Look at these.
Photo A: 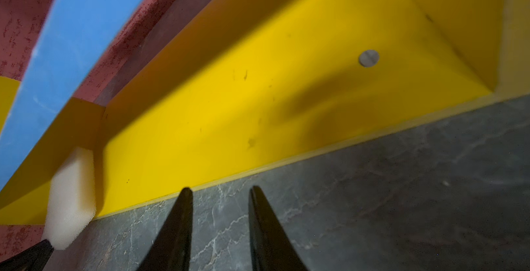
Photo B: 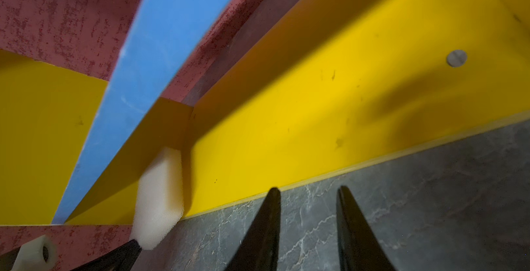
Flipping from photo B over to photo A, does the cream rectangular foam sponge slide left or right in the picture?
Left.
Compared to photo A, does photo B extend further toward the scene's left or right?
Left.
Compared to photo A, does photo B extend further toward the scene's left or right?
Left.
